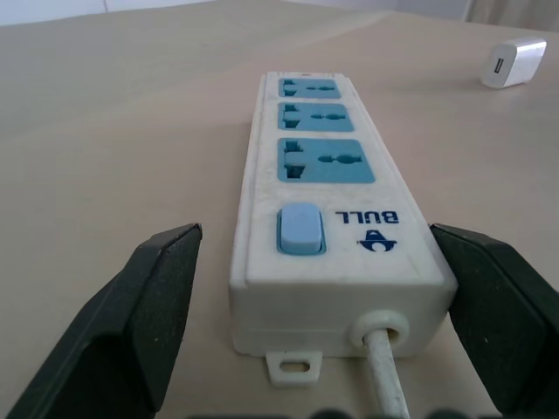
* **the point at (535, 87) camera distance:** 0.30 m
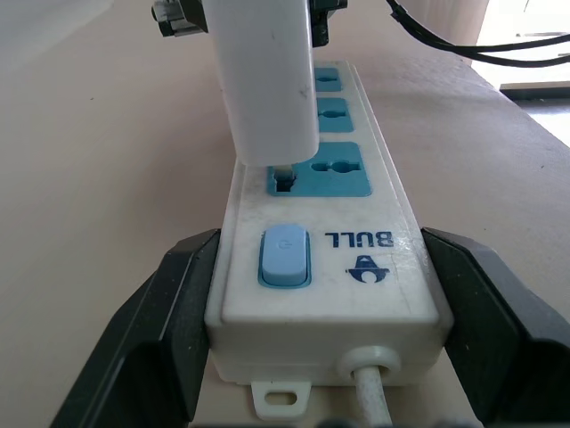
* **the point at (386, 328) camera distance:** 0.08 m
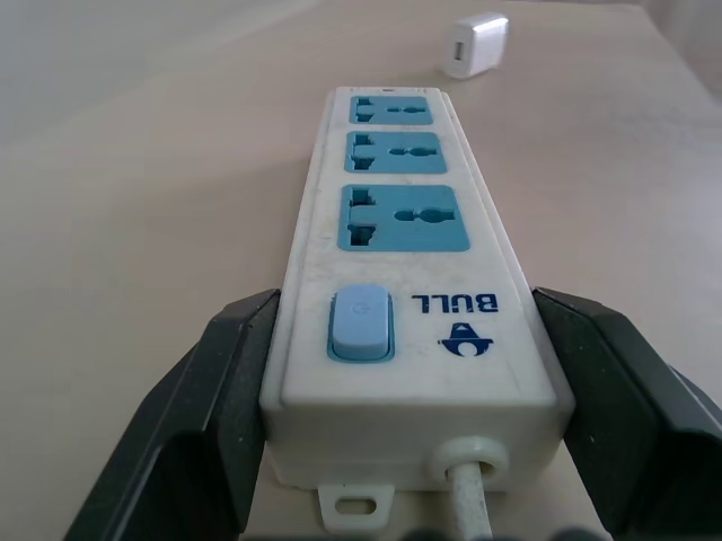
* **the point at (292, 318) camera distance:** 0.09 m
